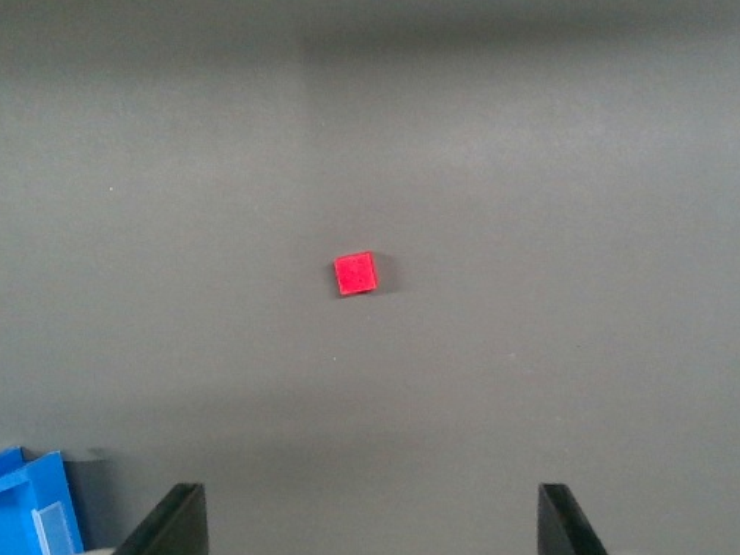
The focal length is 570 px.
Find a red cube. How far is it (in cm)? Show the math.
Position in the image: (356, 277)
Endpoints: (351, 253), (359, 292)
Apparent span = √((359 − 351)² + (292 − 253)²) = 40 px
Real span ≈ 4.0 cm
Depth = focal length × real span ÷ apparent span = 570 × 4.0 ÷ 40 = 57.0 cm
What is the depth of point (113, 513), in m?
0.651
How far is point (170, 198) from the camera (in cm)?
59.3
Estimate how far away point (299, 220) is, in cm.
59.3
